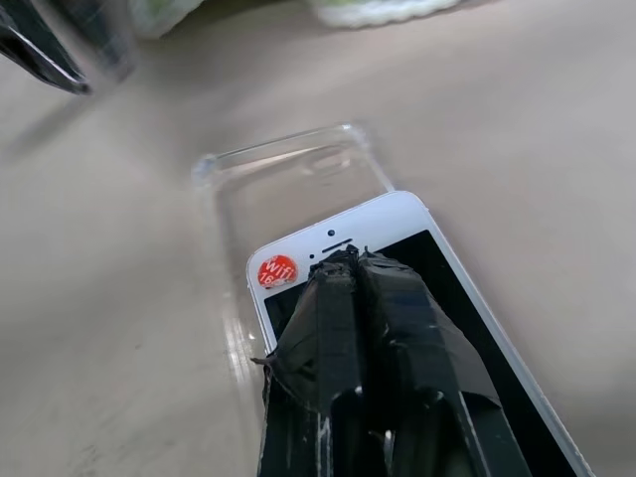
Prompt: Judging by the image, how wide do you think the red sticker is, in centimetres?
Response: about 1.2cm

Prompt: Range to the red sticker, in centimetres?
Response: about 12.1cm

